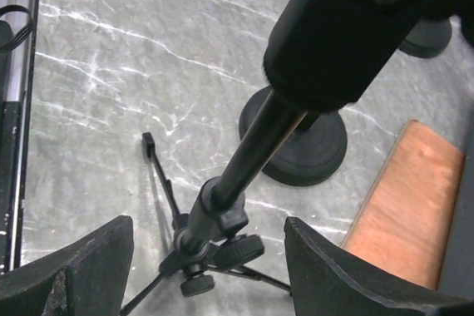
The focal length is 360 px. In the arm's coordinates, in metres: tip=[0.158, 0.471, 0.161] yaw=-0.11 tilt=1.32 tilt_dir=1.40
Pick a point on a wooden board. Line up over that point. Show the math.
Wooden board: at (397, 236)
Where the gripper would land: (207, 225)
Gap right in the picture ≈ 0.202 m
Gap up in the picture ≈ 0.047 m, ignoring height (the point only appears below the landing spot because of the viewpoint)
Picture right, in the arm's axes = (cos(yaw), sin(yaw)) = (cos(-0.11), sin(-0.11)) = (0.994, -0.110)
Picture up, in the arm's axes = (-sin(yaw), cos(yaw)) = (0.110, 0.994)
Move = gap right · picture right + gap up · picture up = 0.202 · (0.994, -0.110) + 0.047 · (0.110, 0.994) = (0.206, 0.024) m
Goal = tip + move = (0.158, 0.471) + (0.206, 0.024) = (0.364, 0.495) m
Length of the move = √(0.206² + 0.024²) = 0.207 m
Lined up to begin with (within 0.02 m)? 0.207 ≥ 0.02, so no
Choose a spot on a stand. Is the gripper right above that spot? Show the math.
Stand: at (306, 160)
Where the gripper would land: (207, 225)
Gap right in the picture ≈ 0.115 m
Gap up in the picture ≈ 0.111 m
Picture right, in the arm's axes = (cos(yaw), sin(yaw)) = (cos(-0.11), sin(-0.11)) = (0.994, -0.110)
Picture up, in the arm's axes = (-sin(yaw), cos(yaw)) = (0.110, 0.994)
Move = gap right · picture right + gap up · picture up = 0.115 · (0.994, -0.110) + 0.111 · (0.110, 0.994) = (0.127, 0.098) m
Goal = tip + move = (0.158, 0.471) + (0.127, 0.098) = (0.285, 0.569) m
Length of the move = √(0.127² + 0.098²) = 0.160 m
Lined up (within 0.02 m)? 0.160 ≥ 0.02, so no
